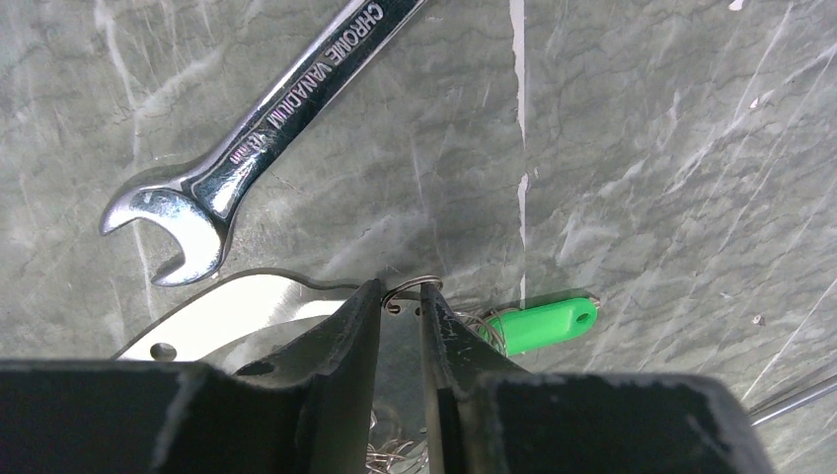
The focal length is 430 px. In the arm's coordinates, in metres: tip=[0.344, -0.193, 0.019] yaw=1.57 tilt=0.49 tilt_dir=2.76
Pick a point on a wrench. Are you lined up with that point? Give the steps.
Wrench: at (184, 197)
Where the gripper would land: (397, 279)
Offset right in the image: about -0.064 m
Offset up in the image: about 0.037 m
Image right, in the arm's axes = (cos(yaw), sin(yaw)) = (cos(1.57), sin(1.57)) = (0.001, 1.000)
Image up, in the arm's axes = (-sin(yaw), cos(yaw)) = (-1.000, 0.001)
Move = offset right * image right + offset up * image up = -0.064 * (0.001, 1.000) + 0.037 * (-1.000, 0.001) = (-0.037, -0.064) m
Goal = tip + move = (0.344, -0.193) + (-0.037, -0.064) = (0.307, -0.257) m
Length of the move = sqrt((-0.037)^2 + (-0.064)^2) = 0.074 m
Lined up (within 0.02 m)? 0.074 >= 0.02, so no
